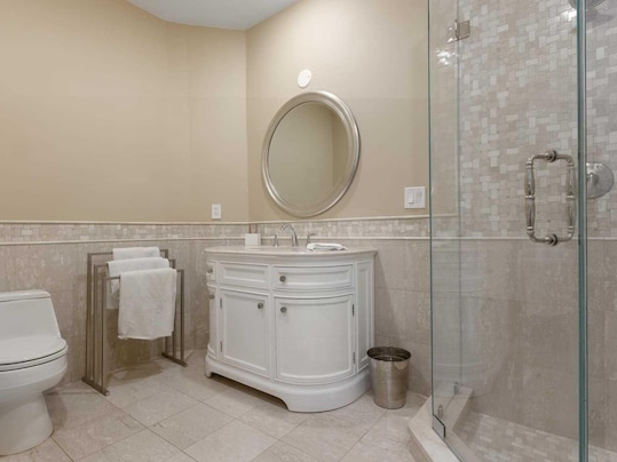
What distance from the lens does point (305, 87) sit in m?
2.35

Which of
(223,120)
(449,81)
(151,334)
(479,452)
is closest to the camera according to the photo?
(479,452)

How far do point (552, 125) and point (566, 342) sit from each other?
863mm

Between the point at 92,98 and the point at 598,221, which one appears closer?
the point at 598,221

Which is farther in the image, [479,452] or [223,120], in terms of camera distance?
[223,120]

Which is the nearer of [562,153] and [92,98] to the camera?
[562,153]

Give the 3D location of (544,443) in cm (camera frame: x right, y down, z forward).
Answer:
(91, 82, 125)

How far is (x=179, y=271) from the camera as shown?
2.33m

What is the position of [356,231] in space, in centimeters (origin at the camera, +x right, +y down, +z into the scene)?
(31, 0, 210)

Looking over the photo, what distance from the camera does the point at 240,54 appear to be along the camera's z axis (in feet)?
8.88

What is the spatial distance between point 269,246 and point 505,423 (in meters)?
1.71

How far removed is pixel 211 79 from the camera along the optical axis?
265 centimetres

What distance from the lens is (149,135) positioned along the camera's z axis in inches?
96.3

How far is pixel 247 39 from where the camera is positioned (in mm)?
2707

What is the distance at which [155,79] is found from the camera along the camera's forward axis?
2.49 meters

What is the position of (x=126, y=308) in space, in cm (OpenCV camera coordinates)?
(-106, 45, 196)

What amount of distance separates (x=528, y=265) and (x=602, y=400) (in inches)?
22.3

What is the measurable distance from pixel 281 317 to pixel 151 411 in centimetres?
82

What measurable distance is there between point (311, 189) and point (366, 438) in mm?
1493

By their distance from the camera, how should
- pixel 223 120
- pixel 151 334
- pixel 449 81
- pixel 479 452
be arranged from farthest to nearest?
pixel 223 120
pixel 151 334
pixel 449 81
pixel 479 452

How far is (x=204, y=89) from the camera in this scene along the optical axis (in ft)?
8.67

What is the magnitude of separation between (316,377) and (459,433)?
0.68 metres

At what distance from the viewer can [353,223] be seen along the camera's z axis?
211 centimetres
